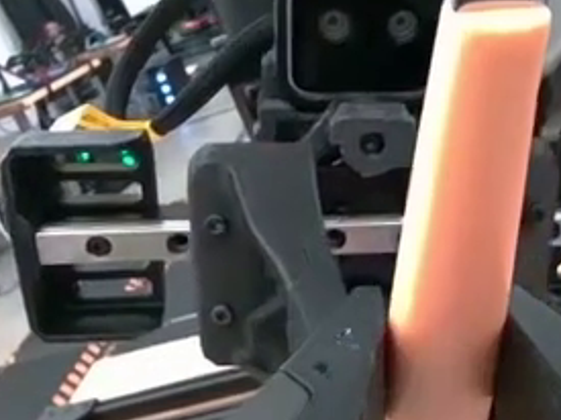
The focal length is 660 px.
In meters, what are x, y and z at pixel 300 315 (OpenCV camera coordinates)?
(0.005, 0.021, 0.134)

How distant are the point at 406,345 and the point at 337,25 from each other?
109 mm

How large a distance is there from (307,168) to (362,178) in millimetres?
28

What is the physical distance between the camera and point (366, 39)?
0.582 feet

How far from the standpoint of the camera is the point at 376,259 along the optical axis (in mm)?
177

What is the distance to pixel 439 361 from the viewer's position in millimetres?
90

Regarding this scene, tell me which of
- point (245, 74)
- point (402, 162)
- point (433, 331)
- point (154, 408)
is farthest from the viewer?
point (154, 408)

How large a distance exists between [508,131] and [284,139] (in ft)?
0.383

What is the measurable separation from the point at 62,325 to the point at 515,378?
0.141m

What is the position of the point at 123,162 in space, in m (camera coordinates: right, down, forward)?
(-0.038, -0.012, 0.171)

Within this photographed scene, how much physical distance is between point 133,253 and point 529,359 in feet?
0.415

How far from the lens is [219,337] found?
16.8 cm

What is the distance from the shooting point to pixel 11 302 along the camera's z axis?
12.273 feet

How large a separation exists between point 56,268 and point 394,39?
10.9cm

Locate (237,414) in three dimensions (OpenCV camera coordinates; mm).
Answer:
(-4, 21, 68)

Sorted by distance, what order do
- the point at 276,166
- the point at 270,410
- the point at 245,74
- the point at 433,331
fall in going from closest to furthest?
the point at 270,410 < the point at 433,331 < the point at 276,166 < the point at 245,74

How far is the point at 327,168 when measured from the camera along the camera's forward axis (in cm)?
18.0

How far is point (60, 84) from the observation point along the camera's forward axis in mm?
4890

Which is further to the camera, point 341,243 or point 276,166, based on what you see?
point 341,243

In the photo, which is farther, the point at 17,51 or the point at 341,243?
the point at 17,51

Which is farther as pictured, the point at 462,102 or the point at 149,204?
the point at 149,204

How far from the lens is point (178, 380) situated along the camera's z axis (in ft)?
2.315

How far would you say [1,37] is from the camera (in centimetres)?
525.2
